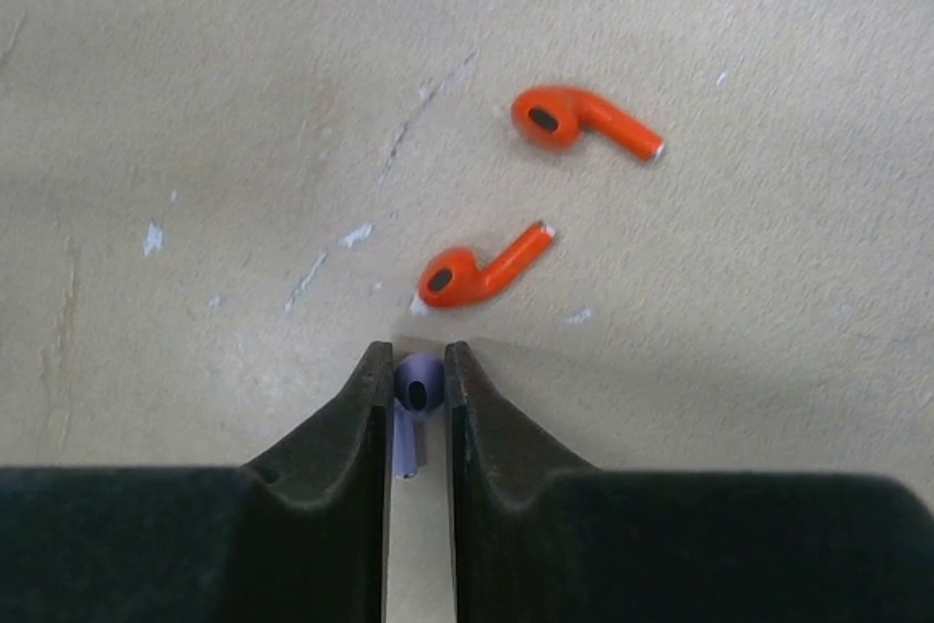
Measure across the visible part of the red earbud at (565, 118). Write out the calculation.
Actual size: about 3.0 cm
Endpoints: (511, 111), (650, 129)
Size in the image = sqrt((650 - 511)^2 + (129 - 111)^2) = 140 px
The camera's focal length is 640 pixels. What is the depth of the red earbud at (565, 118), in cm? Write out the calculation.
Depth = focal length * actual size / size in the image = 640 * 3.0 / 140 = 13.7 cm
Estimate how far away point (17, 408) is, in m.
0.179
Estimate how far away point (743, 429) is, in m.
0.144
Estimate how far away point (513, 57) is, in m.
0.141
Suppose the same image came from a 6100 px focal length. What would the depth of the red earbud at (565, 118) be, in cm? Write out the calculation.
Depth = focal length * actual size / size in the image = 6100 * 3.0 / 140 = 130.7 cm
